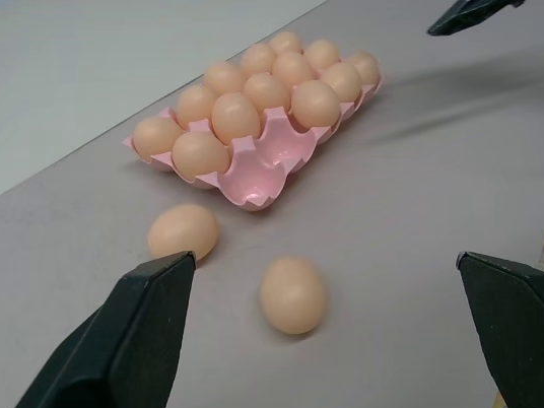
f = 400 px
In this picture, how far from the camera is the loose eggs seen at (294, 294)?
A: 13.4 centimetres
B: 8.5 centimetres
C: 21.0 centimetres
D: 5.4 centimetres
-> C
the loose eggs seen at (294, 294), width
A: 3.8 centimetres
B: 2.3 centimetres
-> A
